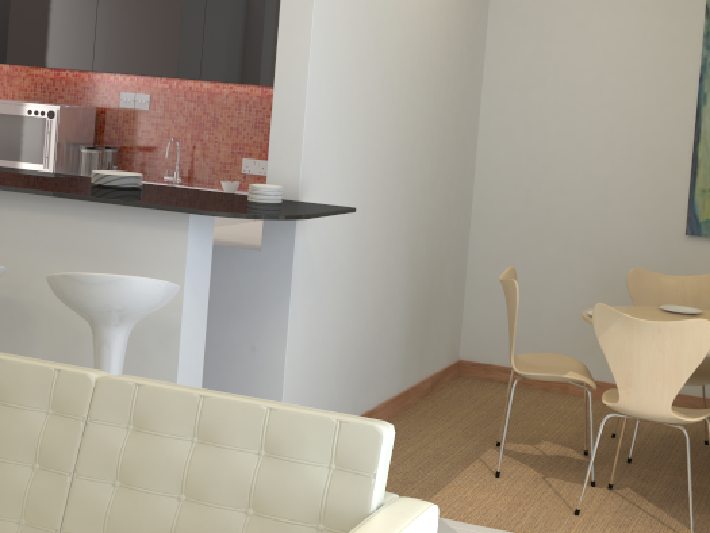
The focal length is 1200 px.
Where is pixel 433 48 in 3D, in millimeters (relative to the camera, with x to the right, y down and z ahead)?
(422, -1178, 6382)

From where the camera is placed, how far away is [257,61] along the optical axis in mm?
7471

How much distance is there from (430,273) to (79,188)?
97.8 inches

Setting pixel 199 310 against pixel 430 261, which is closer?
pixel 199 310

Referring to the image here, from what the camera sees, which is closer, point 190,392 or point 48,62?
point 190,392

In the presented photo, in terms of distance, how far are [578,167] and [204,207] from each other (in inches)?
127

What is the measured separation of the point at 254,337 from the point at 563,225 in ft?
8.60

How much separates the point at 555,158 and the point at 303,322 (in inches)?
98.3

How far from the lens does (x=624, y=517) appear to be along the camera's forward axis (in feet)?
16.8

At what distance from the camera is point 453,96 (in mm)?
6799

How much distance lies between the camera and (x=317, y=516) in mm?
2828

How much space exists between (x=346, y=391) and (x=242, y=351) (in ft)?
2.58

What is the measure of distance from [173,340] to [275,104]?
3.64ft

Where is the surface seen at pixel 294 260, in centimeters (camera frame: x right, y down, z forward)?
(-26, -3, 513)

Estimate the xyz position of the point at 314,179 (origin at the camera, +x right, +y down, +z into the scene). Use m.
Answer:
(-0.18, -0.38, 5.21)

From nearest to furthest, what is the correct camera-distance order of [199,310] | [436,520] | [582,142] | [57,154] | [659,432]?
[436,520] < [199,310] < [659,432] < [582,142] < [57,154]

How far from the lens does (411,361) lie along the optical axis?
6.70m

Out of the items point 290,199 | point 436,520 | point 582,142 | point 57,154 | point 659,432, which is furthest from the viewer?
point 57,154

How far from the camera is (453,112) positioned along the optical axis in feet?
22.4

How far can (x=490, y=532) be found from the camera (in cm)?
484

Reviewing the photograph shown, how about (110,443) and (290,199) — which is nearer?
(110,443)

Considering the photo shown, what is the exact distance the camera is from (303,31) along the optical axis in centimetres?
500

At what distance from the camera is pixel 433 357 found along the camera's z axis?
7.04m
